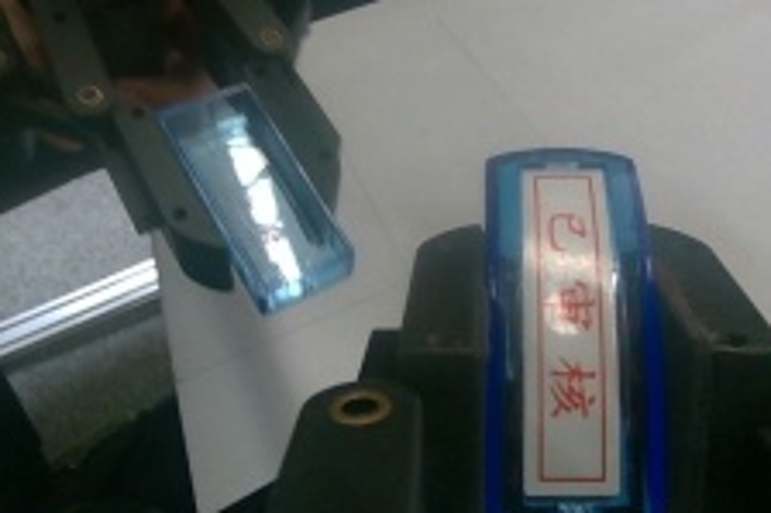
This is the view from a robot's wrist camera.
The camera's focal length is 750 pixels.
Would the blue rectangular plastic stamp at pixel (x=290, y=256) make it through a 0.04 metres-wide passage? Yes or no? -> yes
